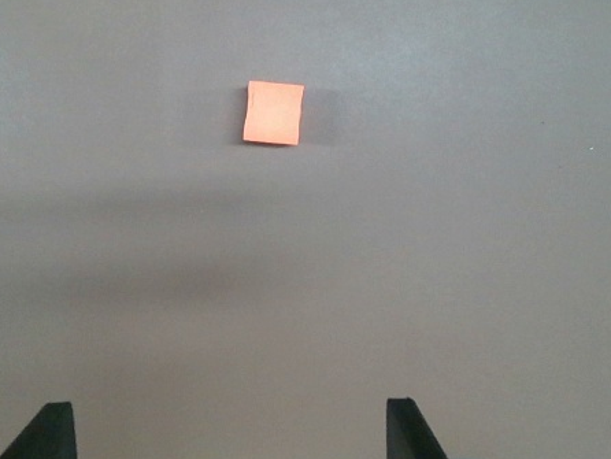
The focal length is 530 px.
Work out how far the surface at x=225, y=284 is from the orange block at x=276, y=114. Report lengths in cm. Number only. 22.6
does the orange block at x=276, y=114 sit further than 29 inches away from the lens No
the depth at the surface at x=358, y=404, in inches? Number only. 27.8
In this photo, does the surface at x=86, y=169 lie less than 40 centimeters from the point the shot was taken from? No
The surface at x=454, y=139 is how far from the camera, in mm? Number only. 636
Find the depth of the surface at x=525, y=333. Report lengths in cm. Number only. 69.1
